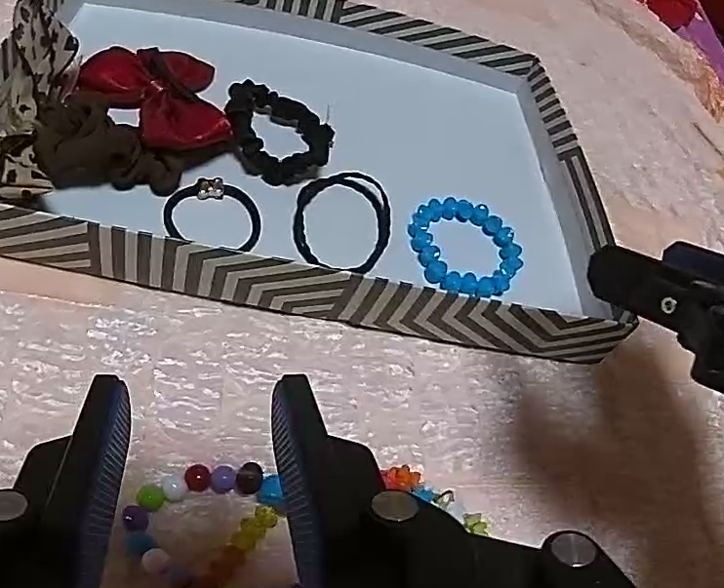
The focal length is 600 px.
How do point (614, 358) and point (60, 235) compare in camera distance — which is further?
point (614, 358)

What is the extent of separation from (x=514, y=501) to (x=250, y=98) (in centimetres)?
23.5

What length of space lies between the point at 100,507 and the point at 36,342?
150 millimetres

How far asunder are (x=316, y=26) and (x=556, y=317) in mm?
248

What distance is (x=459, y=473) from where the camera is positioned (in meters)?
0.239

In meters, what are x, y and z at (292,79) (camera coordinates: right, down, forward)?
(-0.039, -0.130, 0.348)

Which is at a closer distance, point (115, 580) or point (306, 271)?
point (115, 580)

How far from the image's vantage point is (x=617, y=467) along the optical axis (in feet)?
0.873

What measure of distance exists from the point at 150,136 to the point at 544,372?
0.216m

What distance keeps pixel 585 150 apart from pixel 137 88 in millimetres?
315

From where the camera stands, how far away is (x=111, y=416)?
103mm

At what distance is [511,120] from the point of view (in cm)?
39.7

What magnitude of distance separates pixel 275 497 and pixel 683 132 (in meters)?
0.513

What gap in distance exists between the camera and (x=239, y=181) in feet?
0.943

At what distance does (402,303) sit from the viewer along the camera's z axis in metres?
0.245

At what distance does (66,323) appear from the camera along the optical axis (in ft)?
0.714

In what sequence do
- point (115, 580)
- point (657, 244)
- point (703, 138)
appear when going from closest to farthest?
1. point (115, 580)
2. point (657, 244)
3. point (703, 138)

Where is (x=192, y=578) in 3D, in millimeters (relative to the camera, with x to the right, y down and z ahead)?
(-51, 97, 181)

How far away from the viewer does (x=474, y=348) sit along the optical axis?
0.279 metres

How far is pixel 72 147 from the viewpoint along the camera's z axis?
0.777 ft

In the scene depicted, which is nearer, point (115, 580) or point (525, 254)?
point (115, 580)

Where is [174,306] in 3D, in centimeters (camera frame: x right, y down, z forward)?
(-7.7, 0.6, 23.9)

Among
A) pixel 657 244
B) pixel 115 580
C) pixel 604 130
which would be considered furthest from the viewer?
pixel 604 130
